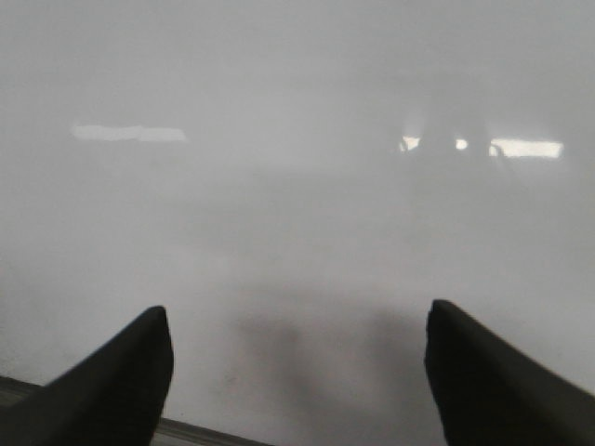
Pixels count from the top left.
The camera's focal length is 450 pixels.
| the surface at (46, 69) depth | 21.8 centimeters |
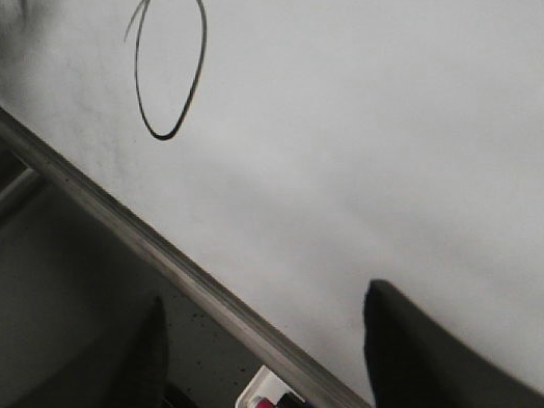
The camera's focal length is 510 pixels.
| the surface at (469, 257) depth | 18.4 centimeters |
